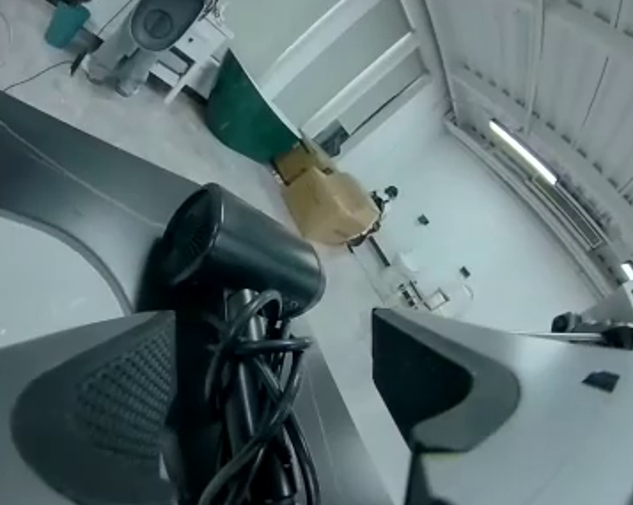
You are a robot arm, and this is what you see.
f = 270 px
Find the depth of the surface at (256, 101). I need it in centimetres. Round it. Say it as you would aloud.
Two hundred one centimetres
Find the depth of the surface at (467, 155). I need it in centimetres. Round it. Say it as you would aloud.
Four hundred sixty centimetres
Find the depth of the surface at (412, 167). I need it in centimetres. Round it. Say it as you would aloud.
Five hundred nine centimetres
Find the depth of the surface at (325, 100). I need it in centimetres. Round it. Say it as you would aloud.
Three hundred twenty-eight centimetres
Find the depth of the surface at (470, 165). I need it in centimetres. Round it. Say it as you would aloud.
Four hundred fifty-six centimetres
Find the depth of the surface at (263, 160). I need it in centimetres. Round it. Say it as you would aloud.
Two hundred eighty-one centimetres
